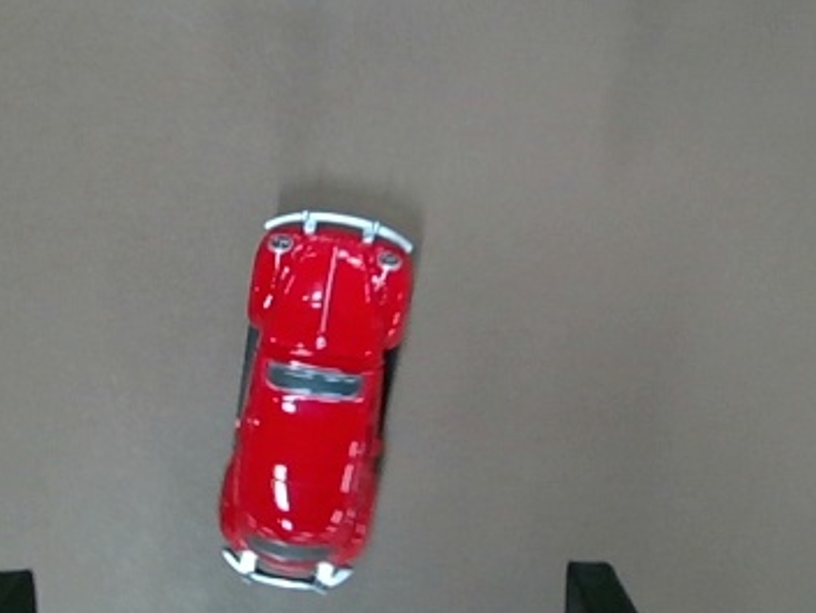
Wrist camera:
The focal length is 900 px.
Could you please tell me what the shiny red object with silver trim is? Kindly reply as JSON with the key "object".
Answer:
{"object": "toy car"}
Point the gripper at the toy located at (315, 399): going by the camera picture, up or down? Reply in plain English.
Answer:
To point straight at the toy located at (315, 399), the robot's hand shifts in its camera picture up.
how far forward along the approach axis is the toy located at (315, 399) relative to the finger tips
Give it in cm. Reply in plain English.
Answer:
To be level with the toy located at (315, 399), the gripper must still advance 8.2 centimetres.
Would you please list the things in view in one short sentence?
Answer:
There is a red toy car on a plain greyish-brown surface, with dark gripper tips at the bottom edge.
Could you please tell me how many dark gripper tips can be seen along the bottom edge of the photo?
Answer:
Two gripper tips
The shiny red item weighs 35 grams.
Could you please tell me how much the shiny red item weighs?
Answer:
The shiny red item weighs 35 grams.
